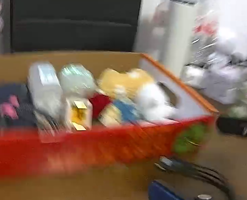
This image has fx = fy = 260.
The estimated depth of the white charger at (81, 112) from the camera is 34.7 cm.
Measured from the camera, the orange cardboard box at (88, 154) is 29.0 cm away.
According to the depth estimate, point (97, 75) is 50.2 cm from the camera.
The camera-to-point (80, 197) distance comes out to 26.9 cm.
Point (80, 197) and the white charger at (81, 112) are 12.0 cm apart.
